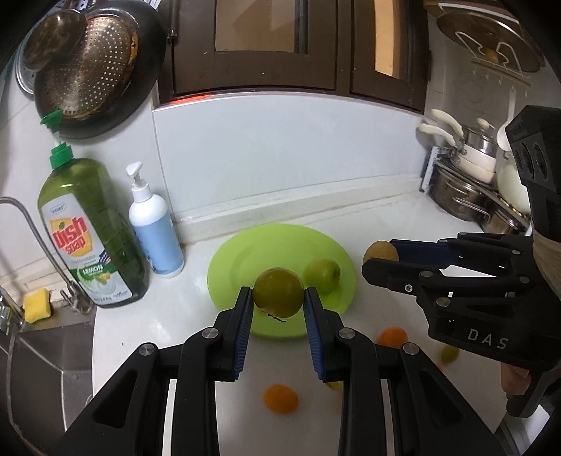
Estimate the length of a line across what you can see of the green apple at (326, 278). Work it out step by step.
True size ~ 5.4 cm
Opposite edges: (307, 263), (337, 287)
Size in pixels = sqrt((337 - 307)**2 + (287 - 263)**2) = 38 px
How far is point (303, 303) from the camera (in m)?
0.122
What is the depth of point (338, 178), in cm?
46.4
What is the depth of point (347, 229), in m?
0.431
